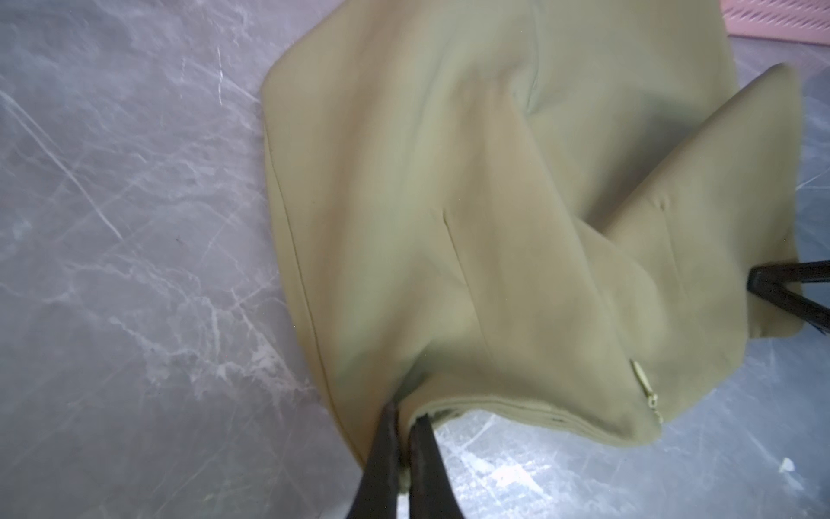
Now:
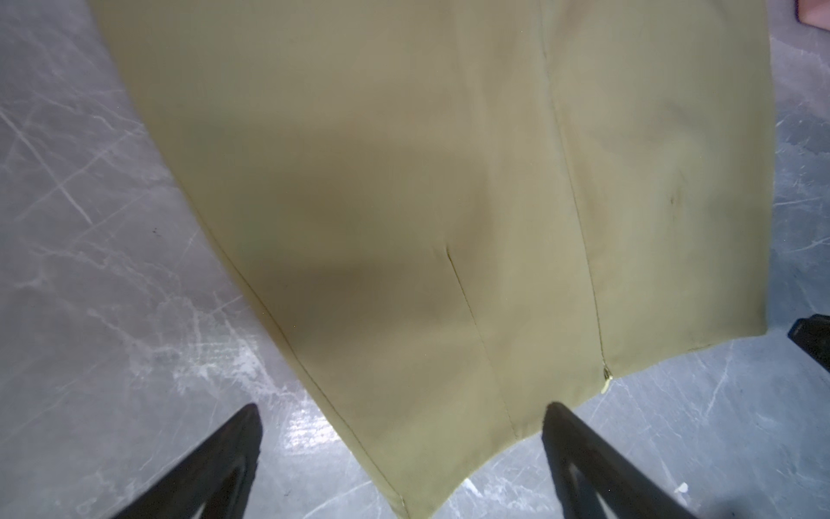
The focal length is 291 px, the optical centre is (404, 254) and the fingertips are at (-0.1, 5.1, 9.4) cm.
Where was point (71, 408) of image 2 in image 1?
[81, 426]
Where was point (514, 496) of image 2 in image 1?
[588, 494]
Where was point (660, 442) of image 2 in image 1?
[735, 408]
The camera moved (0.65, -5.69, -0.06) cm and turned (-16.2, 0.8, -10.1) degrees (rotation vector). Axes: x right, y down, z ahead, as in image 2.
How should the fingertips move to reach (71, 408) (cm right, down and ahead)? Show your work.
In image 1: (81, 426)
Lens distortion: small
Without the rotation = (81, 426) rotated by (16.2, -0.8, 10.1) degrees = (85, 278)
Shift in y = 278 − 408 = -130 px
Pixels from centre = 278 − 254 = 24 px
Depth = (focal length × move down − pixels from centre × move ahead) ÷ shift = (291 × (-5.69) − 24 × (-0.06)) ÷ (-130) = (-1655.79 − (-1.44)) ÷ (-130) = -1654.35 ÷ (-130) = 12.7 cm
Right of the camera ≈ -14.6 cm
Down from the camera ≈ 6.3 cm
From the fingertips = (right, down, depth) − fingertips = (-14.6, 6.3, 12.7) − (-0.1, 5.1, 9.4) = (-14.5, 1.2, 3.3) cm
Between the fingers? no
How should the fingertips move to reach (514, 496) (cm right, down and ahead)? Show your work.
In image 1: (588, 494)
Lens distortion: small
Without the rotation = (588, 494) rotated by (16.2, -0.8, 10.1) degrees = (521, 400)
Shift in y = 400 − 496 = -96 px
Pixels from centre = 400 − 254 = 146 px
Depth = (focal length × move down − pixels from centre × move ahead) ÷ shift = (291 × (-5.69) − 146 × (-0.06)) ÷ (-96) = (-1655.79 − (-8.76)) ÷ (-96) = -1647.03 ÷ (-96) = 17.2 cm
Right of the camera ≈ 6.5 cm
Down from the camera ≈ 13.4 cm
From the fingertips = (right, down, depth) − fingertips = (6.5, 13.4, 17.2) − (-0.1, 5.1, 9.4) = (6.6, 8.3, 7.8) cm
Between the fingers? no
